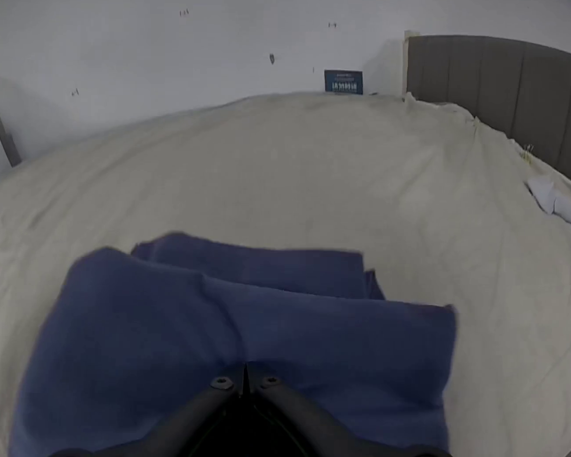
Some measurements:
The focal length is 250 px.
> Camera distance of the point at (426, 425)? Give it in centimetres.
Approx. 8.7 cm.
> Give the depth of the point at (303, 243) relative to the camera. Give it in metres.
Approx. 0.207 m.
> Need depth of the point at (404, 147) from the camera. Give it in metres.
Approx. 0.370 m.
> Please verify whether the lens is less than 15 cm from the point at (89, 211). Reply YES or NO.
NO.
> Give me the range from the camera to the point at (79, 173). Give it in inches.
Approx. 15.8 in.
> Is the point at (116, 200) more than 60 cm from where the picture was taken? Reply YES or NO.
NO.
